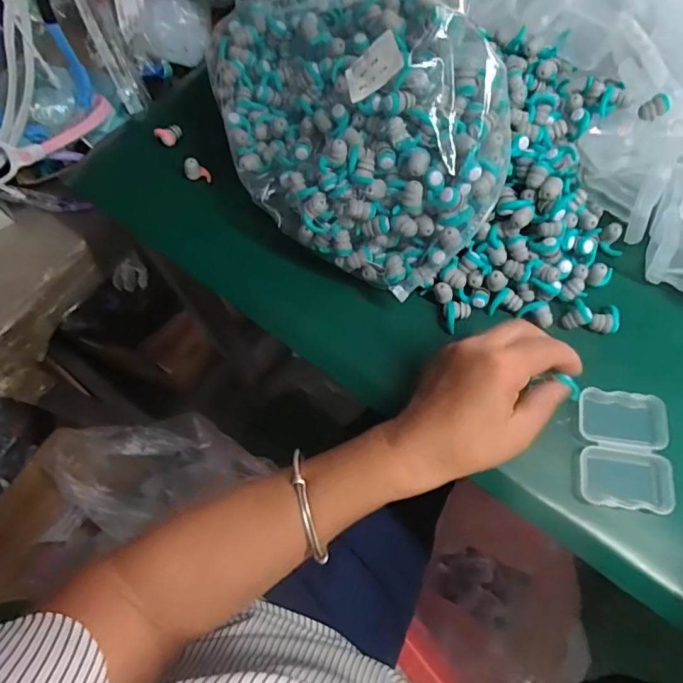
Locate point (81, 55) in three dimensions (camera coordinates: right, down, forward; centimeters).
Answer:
(-24.9, -27.3, 47.7)

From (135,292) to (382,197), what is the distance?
604mm

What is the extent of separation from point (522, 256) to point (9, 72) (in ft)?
1.483

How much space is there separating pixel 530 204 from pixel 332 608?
35.6cm

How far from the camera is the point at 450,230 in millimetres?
332

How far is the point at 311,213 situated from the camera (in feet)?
1.133

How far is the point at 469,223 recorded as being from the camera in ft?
1.094

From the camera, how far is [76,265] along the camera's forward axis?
51.0cm

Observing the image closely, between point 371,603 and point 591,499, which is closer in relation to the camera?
point 591,499

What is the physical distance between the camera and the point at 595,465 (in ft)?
1.049

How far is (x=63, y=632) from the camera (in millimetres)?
239

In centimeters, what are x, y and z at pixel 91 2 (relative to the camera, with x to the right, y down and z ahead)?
(-22.4, -30.5, 44.7)

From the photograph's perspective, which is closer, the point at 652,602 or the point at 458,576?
the point at 652,602

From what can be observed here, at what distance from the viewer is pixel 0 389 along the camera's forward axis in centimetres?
51.9

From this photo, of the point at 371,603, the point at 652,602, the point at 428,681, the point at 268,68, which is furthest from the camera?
the point at 428,681

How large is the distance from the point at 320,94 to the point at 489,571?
30.46 inches

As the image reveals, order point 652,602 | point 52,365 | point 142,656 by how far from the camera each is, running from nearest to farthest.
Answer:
point 142,656 < point 652,602 < point 52,365

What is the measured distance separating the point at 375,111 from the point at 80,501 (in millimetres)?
729

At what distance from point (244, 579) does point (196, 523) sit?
0.141 feet

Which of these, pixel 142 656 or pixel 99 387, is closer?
pixel 142 656

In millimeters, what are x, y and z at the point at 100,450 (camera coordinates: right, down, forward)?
(-358, 162, 739)

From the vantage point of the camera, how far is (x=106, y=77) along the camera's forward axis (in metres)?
0.475

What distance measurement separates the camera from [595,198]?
0.384 m
